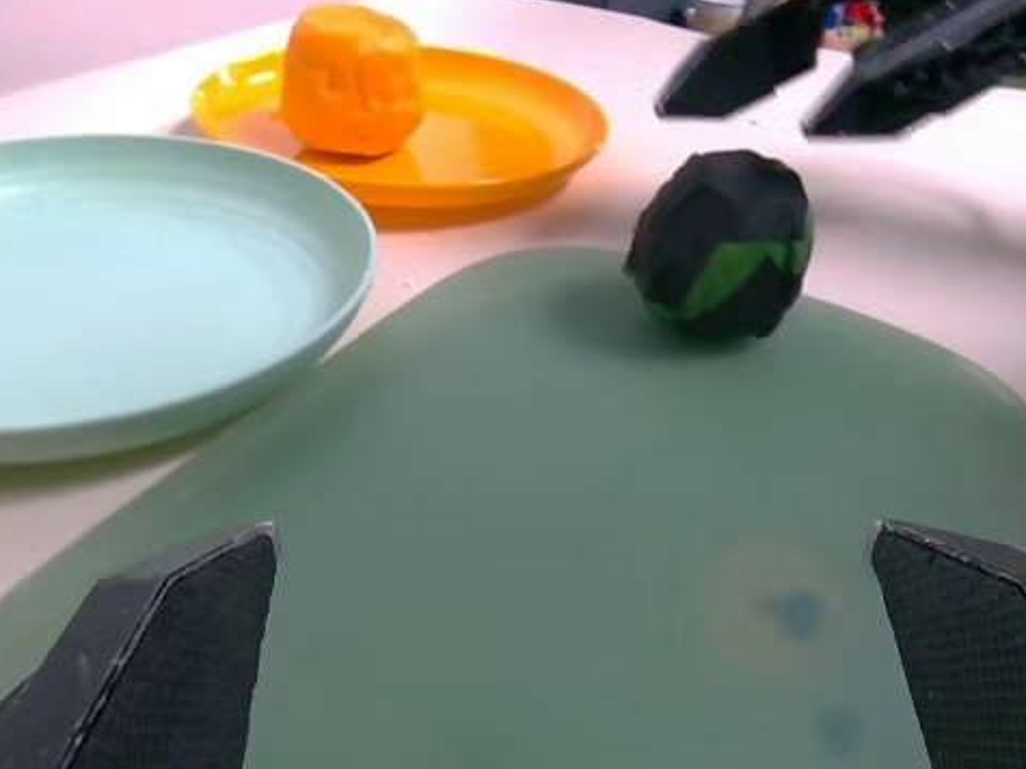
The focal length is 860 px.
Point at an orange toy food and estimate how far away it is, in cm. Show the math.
Position in the image: (351, 76)
Edges: (352, 5), (352, 154)
Apparent span = 154 - 5 = 149 px
Physical span ≈ 6.1 cm
Depth = focal length * physical span / apparent span = 860 * 6.1 / 149 = 35.2 cm
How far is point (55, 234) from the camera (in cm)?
30.8
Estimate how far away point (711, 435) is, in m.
0.248
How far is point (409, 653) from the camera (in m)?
0.182
